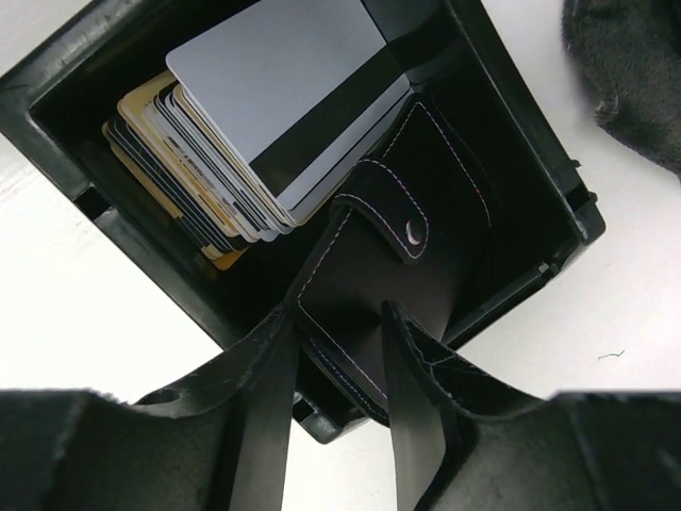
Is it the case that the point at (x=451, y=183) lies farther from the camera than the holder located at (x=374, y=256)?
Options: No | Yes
Yes
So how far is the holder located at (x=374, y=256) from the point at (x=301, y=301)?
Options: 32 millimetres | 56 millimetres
32 millimetres
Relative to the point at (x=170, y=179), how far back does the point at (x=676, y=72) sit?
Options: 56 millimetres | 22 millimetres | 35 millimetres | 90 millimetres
56 millimetres
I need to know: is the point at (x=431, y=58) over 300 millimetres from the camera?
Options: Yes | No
No
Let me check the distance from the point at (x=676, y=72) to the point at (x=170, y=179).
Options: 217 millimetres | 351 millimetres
217 millimetres
